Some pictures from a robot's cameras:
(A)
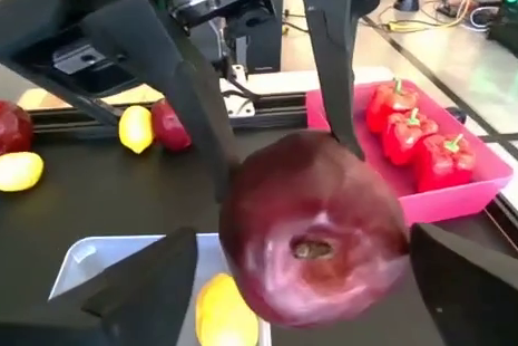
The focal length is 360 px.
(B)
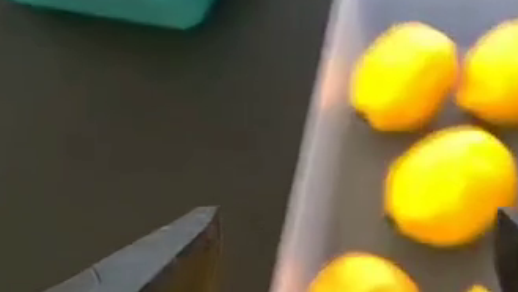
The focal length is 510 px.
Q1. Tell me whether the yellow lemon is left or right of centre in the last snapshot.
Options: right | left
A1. right

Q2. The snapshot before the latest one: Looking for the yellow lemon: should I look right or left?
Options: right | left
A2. left

